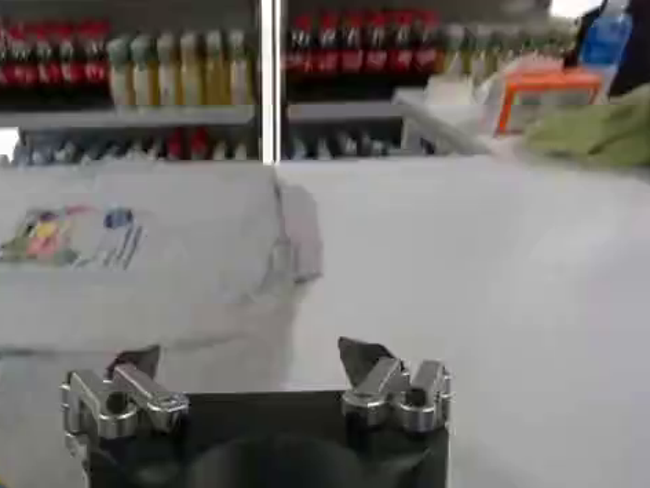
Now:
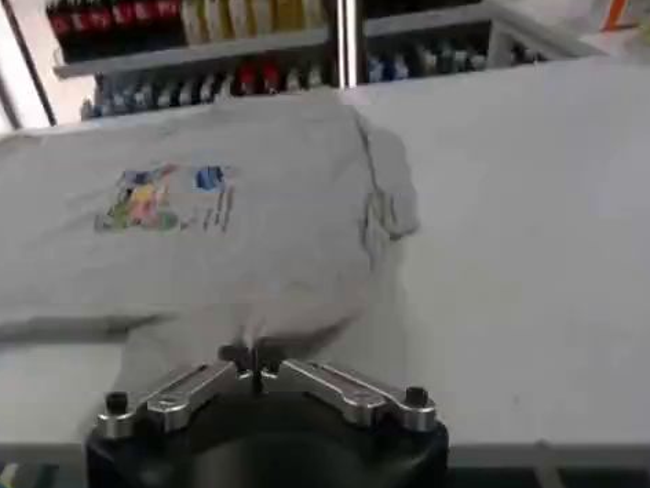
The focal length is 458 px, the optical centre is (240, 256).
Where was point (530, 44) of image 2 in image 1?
[436, 141]
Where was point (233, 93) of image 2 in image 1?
[158, 157]
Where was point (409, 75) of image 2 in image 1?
[331, 158]
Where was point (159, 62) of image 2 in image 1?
[84, 123]
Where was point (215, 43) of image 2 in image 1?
[143, 111]
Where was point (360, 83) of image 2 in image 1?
[283, 159]
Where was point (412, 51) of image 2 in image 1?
[333, 137]
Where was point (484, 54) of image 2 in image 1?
[399, 146]
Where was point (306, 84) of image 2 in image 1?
[231, 156]
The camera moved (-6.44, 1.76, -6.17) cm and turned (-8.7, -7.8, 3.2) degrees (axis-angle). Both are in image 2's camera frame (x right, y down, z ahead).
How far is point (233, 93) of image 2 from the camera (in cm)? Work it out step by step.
Same point in image 1: (158, 157)
Lens distortion: small
Without the rotation = (158, 157) rotated by (8.7, 7.8, -3.2) degrees = (212, 87)
Disparity in x = 212 − 233 = -21 px
Pixels from centre = 212 − 240 = -28 px
Depth = (focal length × move right − pixels from centre × move ahead) / disparity = (458 × (-6.44) − (-28) × (-6.17)) / (-21) = (-2949.52 − 172.76) / (-21) = -3122.28 / (-21) = 148.7 cm
